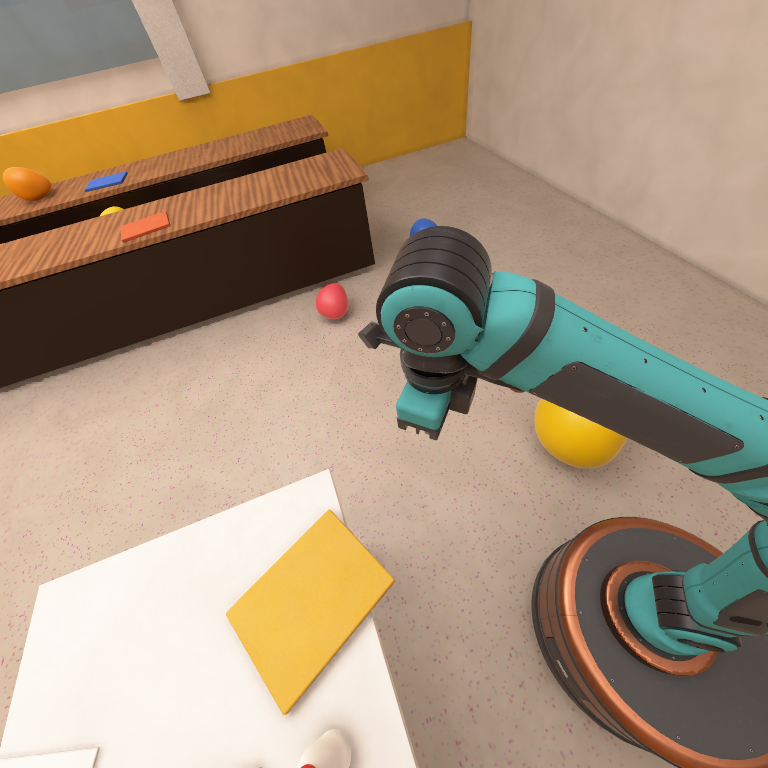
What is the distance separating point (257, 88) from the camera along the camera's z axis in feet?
11.106

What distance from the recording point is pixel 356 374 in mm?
2203

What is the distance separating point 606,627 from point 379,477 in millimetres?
1058

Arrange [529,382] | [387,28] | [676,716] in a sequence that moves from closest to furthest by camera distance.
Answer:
[529,382] → [676,716] → [387,28]

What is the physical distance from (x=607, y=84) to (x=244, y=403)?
11.651 ft

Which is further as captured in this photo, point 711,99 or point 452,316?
point 711,99

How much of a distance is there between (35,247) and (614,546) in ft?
11.682

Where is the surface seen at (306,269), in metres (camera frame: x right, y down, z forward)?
(-0.608, -0.898, 2.640)

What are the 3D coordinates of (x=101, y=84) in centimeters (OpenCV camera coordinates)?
(-256.6, -272.0, 305.8)

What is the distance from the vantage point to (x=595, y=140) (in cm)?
279.5

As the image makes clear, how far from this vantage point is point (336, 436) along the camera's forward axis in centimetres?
194.1

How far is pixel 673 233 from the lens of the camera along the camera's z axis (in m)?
2.490

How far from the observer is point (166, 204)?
7.888ft

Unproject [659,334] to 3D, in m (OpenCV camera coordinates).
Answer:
(1.716, -0.308, 2.097)

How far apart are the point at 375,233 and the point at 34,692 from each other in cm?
335.2

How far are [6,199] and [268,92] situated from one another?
2.550 meters

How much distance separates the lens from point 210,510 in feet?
5.791

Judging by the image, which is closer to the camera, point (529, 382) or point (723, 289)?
point (529, 382)

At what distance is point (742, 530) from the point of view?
142.4 cm

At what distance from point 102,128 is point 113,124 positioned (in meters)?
0.109

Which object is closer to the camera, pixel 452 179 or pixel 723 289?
pixel 723 289

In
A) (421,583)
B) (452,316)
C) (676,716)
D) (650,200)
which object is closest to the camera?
(452,316)

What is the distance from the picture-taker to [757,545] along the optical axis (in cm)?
47.6
